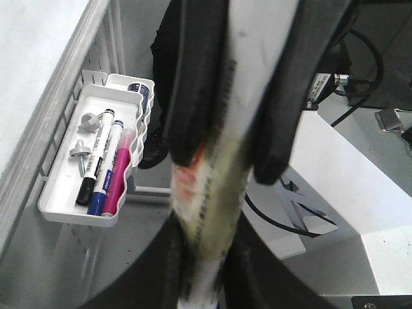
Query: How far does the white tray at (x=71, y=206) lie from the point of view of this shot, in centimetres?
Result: 36.6 centimetres
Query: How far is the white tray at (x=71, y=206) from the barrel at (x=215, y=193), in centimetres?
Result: 32.9 centimetres
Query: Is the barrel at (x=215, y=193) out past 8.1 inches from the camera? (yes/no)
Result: no
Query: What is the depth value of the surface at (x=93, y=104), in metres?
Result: 0.466 metres
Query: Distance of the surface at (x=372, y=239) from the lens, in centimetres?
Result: 41.9 centimetres
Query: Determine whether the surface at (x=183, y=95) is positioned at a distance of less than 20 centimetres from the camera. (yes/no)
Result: yes
